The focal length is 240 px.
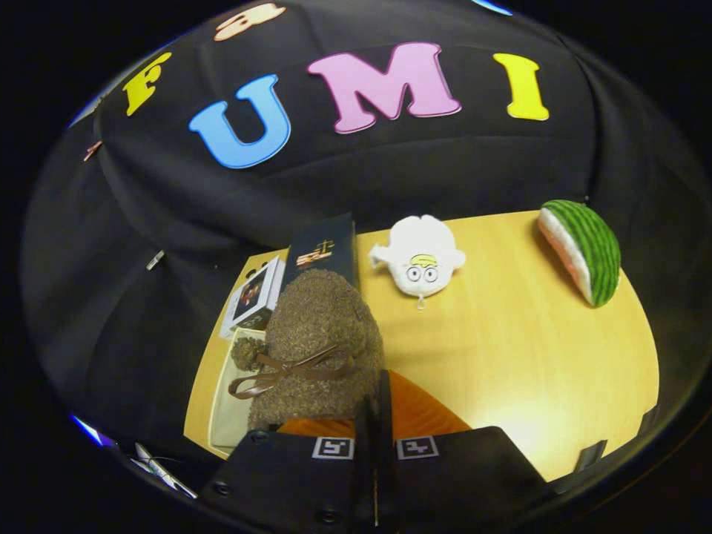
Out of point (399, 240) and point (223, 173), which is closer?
point (399, 240)

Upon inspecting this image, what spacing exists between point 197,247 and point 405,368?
98.0 centimetres

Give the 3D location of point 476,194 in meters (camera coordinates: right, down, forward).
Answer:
(0.405, -0.289, 0.726)

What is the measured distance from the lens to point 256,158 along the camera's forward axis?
0.67 m

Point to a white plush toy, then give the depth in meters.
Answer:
(421, 264), 0.459 meters

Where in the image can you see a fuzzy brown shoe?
(315, 345)

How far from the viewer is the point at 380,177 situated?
71.9cm

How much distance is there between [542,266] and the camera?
44.4 centimetres

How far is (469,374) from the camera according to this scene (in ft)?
1.14

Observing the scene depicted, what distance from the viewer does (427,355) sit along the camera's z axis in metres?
0.41

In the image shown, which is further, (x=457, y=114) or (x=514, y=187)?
(x=514, y=187)

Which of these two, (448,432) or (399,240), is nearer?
(448,432)

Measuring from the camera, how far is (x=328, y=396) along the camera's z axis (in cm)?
10.2

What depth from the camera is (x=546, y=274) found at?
0.43 metres

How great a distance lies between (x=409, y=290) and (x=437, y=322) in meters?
0.09

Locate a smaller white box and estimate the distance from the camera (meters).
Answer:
(255,295), 0.543 meters

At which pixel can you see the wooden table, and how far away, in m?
(518, 348), 0.341 m

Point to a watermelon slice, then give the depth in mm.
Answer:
(581, 251), 318 mm

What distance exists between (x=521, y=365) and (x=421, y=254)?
12.23 inches

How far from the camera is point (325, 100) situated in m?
0.53

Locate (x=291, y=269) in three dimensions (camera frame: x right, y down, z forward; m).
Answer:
(-0.147, 0.006, 0.538)

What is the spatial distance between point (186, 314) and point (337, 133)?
105.7cm

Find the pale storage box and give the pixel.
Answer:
(227, 403)
